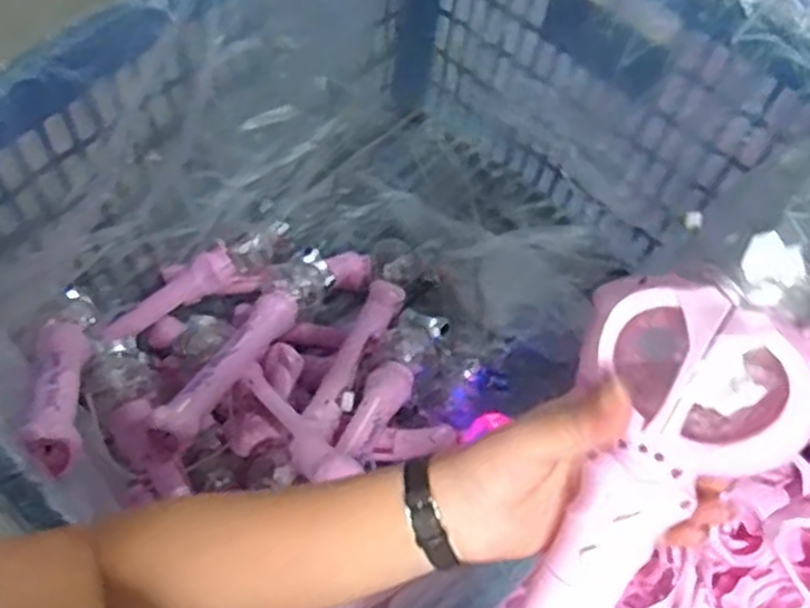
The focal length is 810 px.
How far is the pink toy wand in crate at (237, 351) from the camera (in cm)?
94.6
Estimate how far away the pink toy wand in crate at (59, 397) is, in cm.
76.7
